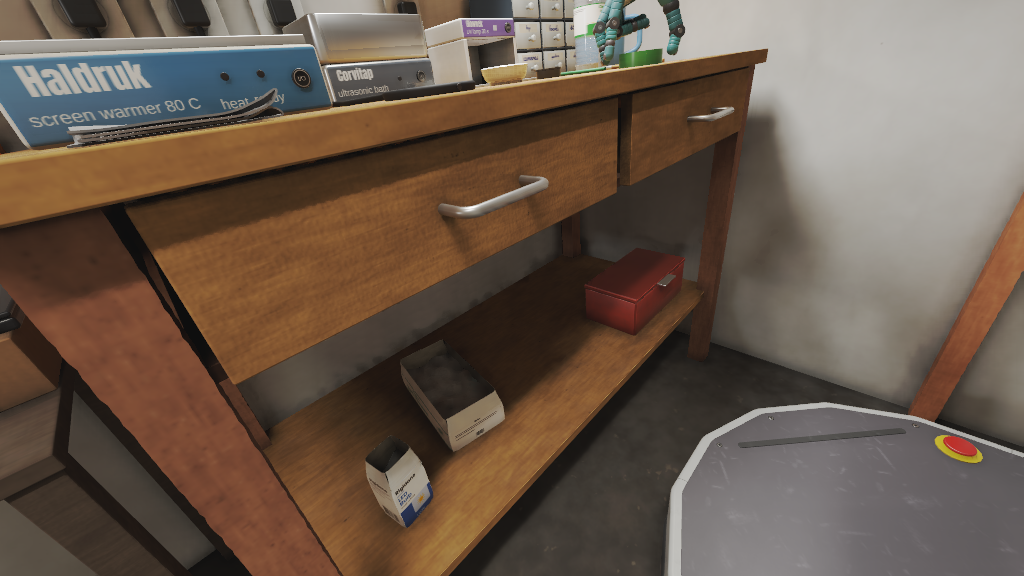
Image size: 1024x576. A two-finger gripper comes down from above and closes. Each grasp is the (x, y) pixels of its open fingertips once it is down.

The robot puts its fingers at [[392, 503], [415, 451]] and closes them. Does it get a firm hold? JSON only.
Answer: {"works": true}

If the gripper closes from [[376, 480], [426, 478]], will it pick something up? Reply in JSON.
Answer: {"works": false, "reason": "finger_hits_object"}

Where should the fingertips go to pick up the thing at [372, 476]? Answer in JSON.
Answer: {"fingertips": [[366, 488], [426, 461]]}

